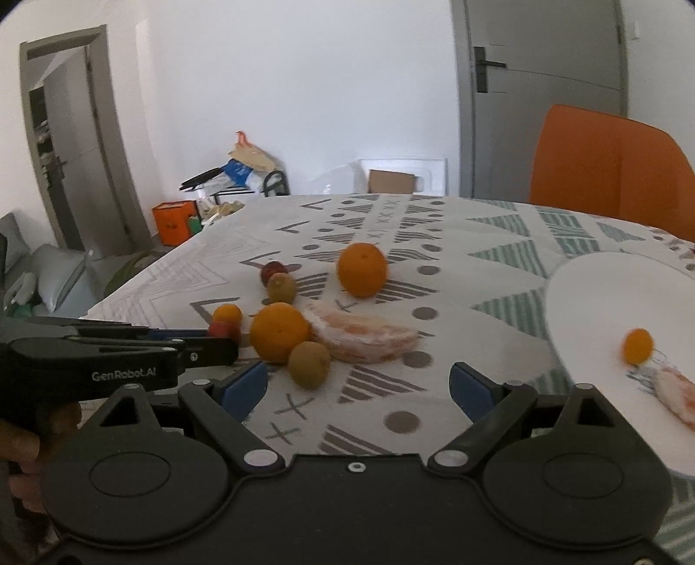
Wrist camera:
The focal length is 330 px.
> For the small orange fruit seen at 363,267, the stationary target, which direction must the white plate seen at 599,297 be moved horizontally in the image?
left
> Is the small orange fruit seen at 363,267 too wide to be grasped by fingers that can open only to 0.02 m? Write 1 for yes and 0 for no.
1
